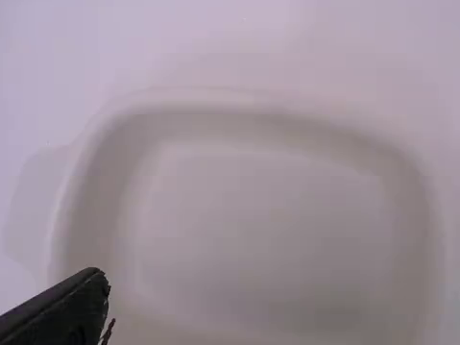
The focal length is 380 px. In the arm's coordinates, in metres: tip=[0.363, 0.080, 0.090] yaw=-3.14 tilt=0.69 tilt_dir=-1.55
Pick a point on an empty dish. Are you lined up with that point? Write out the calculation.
Empty dish: pixel (264, 222)
Going straight down, the gripper lands at: (292, 261)
Offset right in the picture ≈ -0.015 m
Offset up in the picture ≈ 0.022 m
Picture right, in the arm's axes = (cos(yaw), sin(yaw)) = (cos(-3.14), sin(-3.14)) = (-1.000, -0.002)
Picture up, in the arm's axes = (-sin(yaw), cos(yaw)) = (0.002, -1.000)
Move = offset right × picture right + offset up × picture up = -0.015 × (-1.000, -0.002) + 0.022 × (0.002, -1.000) = (0.015, -0.022) m
Goal = tip + move = (0.363, 0.080) + (0.015, -0.022) = (0.378, 0.058) m
Length of the move = √(0.015² + (-0.022)²) = 0.027 m
Lined up (within 0.02 m)? 0.027 ≥ 0.02, so no
